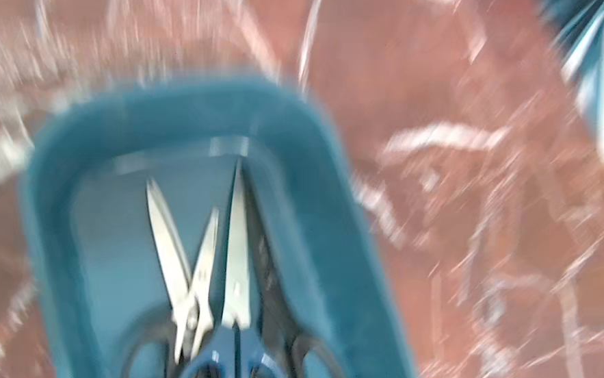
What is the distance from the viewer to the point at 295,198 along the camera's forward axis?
1.034 ft

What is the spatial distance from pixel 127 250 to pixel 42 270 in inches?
2.93

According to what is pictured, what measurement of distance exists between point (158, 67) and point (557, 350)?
37.4 centimetres

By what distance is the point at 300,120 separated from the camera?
0.923 ft

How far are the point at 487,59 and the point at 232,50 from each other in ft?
0.830

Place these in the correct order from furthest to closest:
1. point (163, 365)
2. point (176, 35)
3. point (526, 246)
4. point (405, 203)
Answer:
point (526, 246)
point (405, 203)
point (176, 35)
point (163, 365)

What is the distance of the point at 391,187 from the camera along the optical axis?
0.362 m

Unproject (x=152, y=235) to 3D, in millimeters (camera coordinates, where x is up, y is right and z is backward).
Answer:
(-27, -92, -279)

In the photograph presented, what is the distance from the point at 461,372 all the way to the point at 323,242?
145 millimetres

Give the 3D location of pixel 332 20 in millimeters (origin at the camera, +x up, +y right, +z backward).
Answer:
(131, 25, -389)

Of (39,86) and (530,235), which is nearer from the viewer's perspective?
(39,86)

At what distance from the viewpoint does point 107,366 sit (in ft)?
0.813

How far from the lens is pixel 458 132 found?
1.332 feet

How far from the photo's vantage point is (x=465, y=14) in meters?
0.454

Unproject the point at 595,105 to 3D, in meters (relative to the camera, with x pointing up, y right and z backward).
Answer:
(0.090, 0.338, -0.538)

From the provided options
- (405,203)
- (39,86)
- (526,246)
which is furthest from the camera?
(526,246)

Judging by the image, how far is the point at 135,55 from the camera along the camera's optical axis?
0.315 metres

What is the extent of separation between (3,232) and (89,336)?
0.074 meters

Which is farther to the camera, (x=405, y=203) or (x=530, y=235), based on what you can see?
(x=530, y=235)

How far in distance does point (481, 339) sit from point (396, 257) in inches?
3.57

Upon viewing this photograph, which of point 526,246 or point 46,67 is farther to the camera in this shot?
point 526,246

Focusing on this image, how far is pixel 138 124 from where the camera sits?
0.846 feet

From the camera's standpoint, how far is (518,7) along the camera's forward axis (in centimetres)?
49.0
